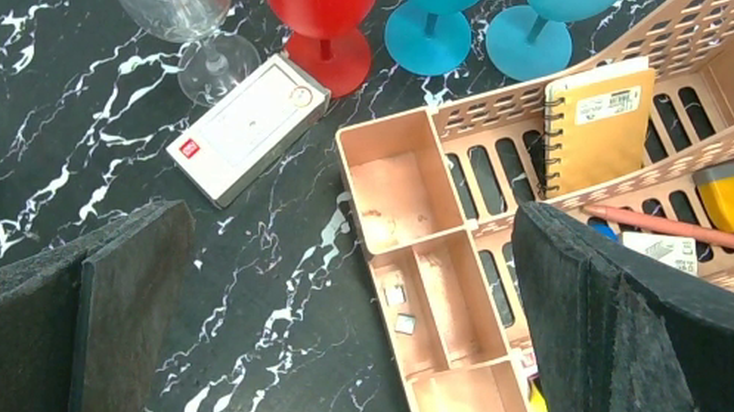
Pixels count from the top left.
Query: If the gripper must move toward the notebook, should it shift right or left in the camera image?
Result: Right
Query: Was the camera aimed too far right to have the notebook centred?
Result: No
